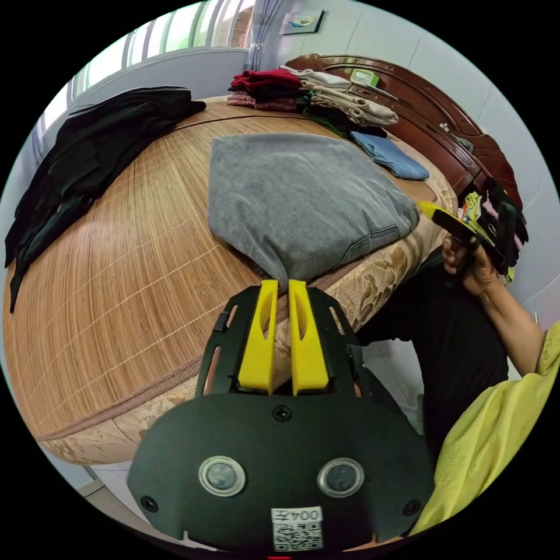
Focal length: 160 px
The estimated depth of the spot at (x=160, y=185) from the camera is 23.2 centimetres.
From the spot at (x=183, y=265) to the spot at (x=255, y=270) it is 8.9 centimetres.
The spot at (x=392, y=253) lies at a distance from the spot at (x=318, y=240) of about 17.1 centimetres.
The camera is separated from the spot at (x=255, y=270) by 18.8 centimetres.
